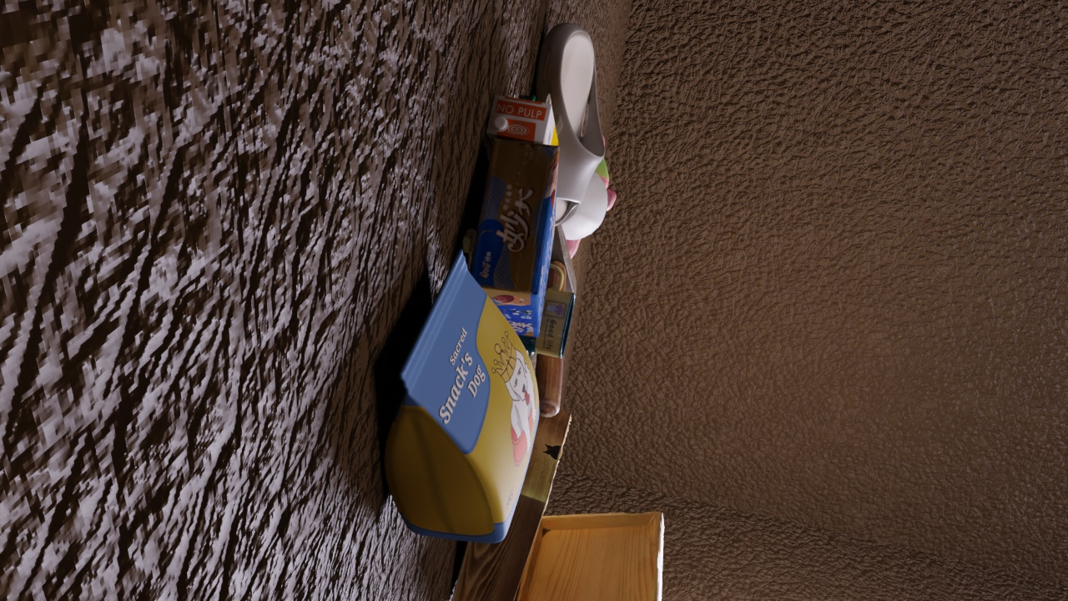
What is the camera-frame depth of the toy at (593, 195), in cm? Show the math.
Opposite edges: (604, 160), (571, 257)
Actual size across the view ≈ 16.6 cm
Size in pixels = √((604 − 571)² + (257 − 160)²) = 102 px
Focal length ≈ 770 px
Distance from the camera = focal length × actual size / size in pixels = 770 × 16.6 / 102 = 125.3 cm
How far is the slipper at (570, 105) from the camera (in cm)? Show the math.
Opposite edges: (561, 24), (579, 204)
Actual size across the view ≈ 23.7 cm
Size in pixels = √((579 − 561)² + (204 − 24)²) = 181 px
Distance from the camera = focal length × actual size / size in pixels = 770 × 23.7 / 181 = 100.8 cm
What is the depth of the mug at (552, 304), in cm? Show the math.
Opposite edges: (565, 271), (529, 355)
Actual size across the view ≈ 11.4 cm
Size in pixels = √((565 − 529)² + (355 − 271)²) = 91 px
Distance from the camera = focal length × actual size / size in pixels = 770 × 11.4 / 91 = 96.5 cm
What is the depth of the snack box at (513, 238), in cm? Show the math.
Opposite edges: (548, 146), (520, 336)
Actual size across the view ≈ 20.7 cm
Size in pixels = √((548 − 520)² + (336 − 146)²) = 192 px
Distance from the camera = focal length × actual size / size in pixels = 770 × 20.7 / 192 = 83.0 cm
